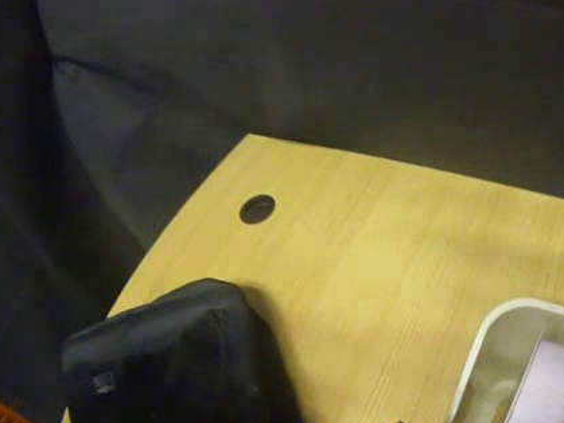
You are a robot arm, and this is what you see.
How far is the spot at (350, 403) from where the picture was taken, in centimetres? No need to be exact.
~39 centimetres
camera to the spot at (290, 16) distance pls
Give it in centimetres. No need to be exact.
~42 centimetres
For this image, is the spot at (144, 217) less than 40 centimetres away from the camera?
No
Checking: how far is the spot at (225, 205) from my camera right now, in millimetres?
~690 millimetres
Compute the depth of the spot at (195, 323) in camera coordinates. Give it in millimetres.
~436 millimetres
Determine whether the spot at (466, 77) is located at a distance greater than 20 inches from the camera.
No
